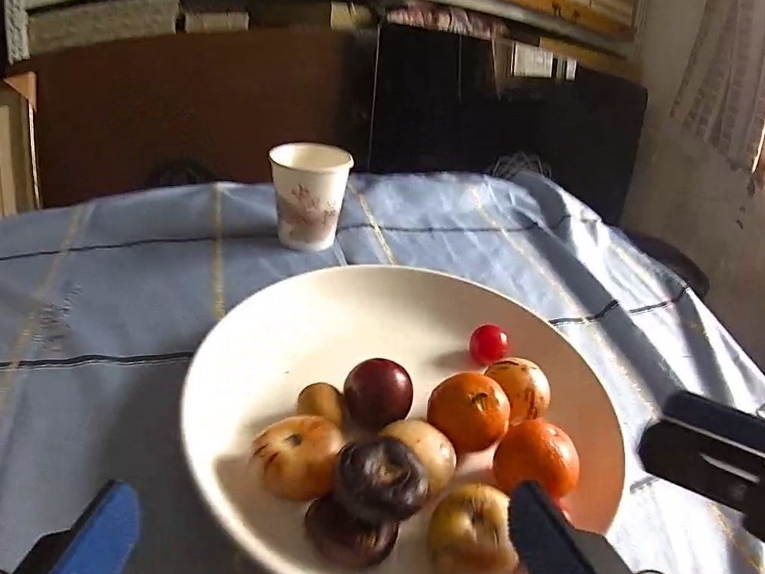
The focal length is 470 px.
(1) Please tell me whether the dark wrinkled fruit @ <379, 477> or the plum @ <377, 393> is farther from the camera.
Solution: The plum, by depth.
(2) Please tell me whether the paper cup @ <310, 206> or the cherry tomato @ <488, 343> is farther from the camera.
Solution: The paper cup, by depth.
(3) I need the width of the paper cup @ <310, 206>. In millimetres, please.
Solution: 62 mm, roughly.
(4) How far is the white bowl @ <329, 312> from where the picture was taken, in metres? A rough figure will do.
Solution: Somewhere near 0.33 m.
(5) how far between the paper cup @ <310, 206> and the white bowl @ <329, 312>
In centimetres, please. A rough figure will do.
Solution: I'd say 12 cm.
